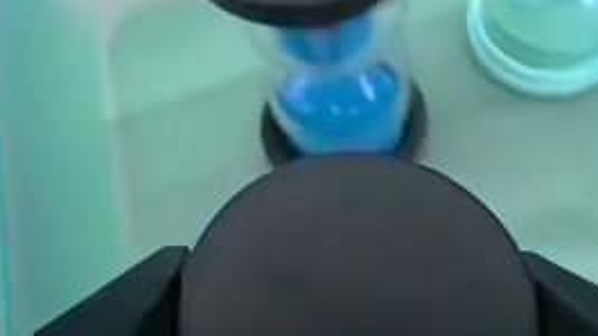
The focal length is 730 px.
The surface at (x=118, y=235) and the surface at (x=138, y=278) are 12.0 cm apart.
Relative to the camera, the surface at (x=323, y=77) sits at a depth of 15.9 cm.
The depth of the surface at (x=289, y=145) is 19.5 cm.
